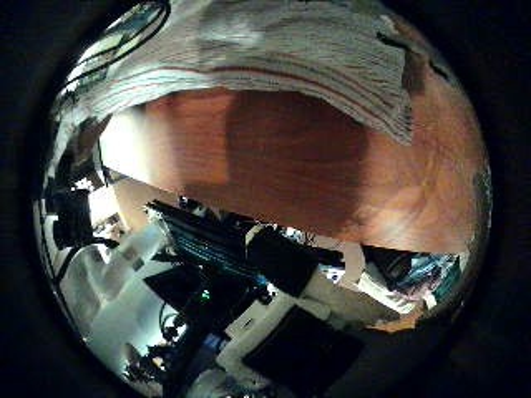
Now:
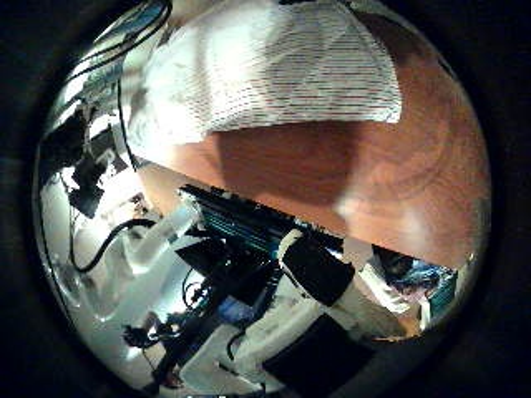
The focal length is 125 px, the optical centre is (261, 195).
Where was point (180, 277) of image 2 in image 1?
[154, 310]
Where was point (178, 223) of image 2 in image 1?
[143, 244]
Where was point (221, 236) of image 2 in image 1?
[194, 261]
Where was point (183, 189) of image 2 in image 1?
[150, 206]
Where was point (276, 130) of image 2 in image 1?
[256, 101]
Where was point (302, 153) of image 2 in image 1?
[295, 128]
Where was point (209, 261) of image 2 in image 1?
[184, 292]
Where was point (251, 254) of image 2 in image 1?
[231, 281]
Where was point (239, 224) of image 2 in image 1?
[214, 246]
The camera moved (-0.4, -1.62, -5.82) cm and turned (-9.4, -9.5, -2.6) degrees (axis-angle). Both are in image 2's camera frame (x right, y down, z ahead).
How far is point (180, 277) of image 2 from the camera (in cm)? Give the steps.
Match in image 1: (154, 310)
Lens distortion: too large to triangulate
Estimated depth ≈ 66.7 cm
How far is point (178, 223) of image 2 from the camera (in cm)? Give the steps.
Match in image 1: (143, 244)
Lens distortion: too large to triangulate
Estimated depth ≈ 39.1 cm
